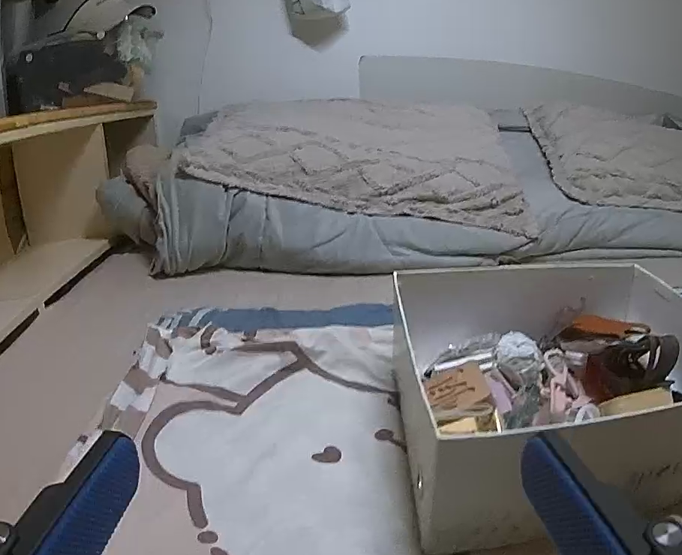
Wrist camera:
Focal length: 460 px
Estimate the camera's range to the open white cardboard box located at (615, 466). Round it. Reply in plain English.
In this image, the depth of the open white cardboard box located at (615, 466) is roughly 10 in.
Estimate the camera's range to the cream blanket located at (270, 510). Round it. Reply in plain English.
In this image, the depth of the cream blanket located at (270, 510) is roughly 12 in.
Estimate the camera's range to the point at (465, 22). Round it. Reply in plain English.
In this image, the depth of the point at (465, 22) is roughly 44 in.
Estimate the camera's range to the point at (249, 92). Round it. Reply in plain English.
In this image, the depth of the point at (249, 92) is roughly 46 in.
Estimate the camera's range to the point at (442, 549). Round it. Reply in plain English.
In this image, the depth of the point at (442, 549) is roughly 11 in.
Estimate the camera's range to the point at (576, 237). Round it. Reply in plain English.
In this image, the depth of the point at (576, 237) is roughly 34 in.
